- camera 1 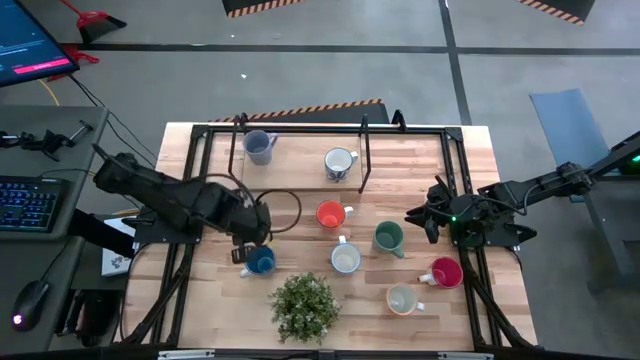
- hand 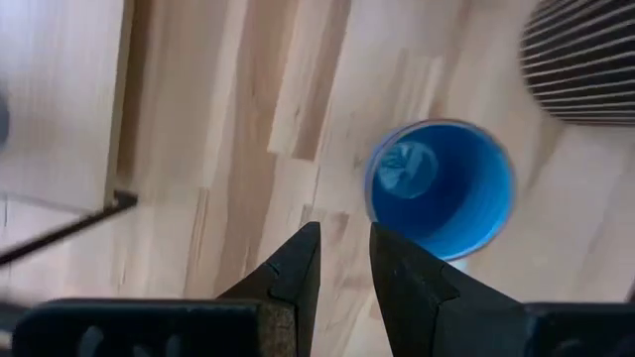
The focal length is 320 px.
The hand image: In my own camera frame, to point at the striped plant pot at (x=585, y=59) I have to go up.
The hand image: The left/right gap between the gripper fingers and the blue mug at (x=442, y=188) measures 95 millimeters right.
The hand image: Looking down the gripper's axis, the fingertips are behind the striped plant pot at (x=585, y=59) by 120 millimeters.
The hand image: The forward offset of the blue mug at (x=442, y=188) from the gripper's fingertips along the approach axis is 163 millimeters.
